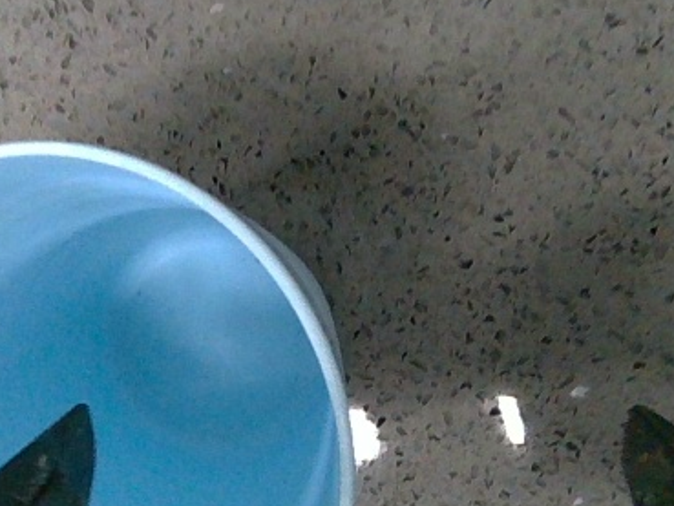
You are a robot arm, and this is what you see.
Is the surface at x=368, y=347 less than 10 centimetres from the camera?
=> No
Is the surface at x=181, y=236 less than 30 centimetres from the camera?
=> Yes
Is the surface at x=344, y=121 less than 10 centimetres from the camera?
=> No
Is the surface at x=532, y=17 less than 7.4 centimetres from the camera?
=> No
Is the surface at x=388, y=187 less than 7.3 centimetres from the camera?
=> No
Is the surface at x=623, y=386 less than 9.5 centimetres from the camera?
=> No
